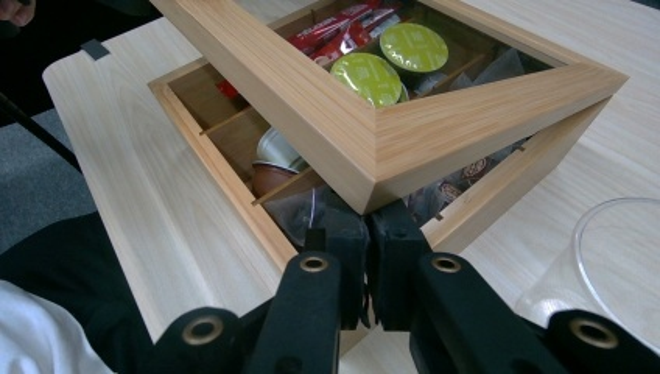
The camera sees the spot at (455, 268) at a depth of 7 cm.
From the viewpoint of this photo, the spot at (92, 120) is 35 cm away.
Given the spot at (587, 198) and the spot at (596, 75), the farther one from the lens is the spot at (587, 198).
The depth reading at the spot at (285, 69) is 11 cm.
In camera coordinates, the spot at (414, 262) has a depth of 8 cm.
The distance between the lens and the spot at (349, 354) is 21 cm.
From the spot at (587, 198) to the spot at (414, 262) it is 25 cm.
